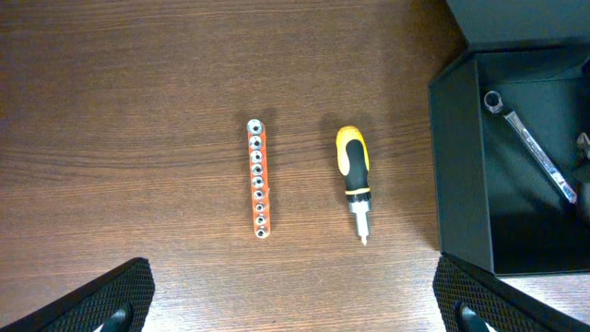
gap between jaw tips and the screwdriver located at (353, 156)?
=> 0.205 meters.
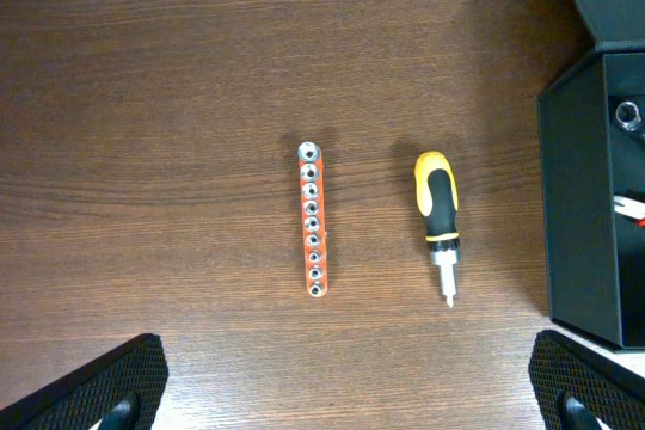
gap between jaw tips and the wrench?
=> 0.317 meters.
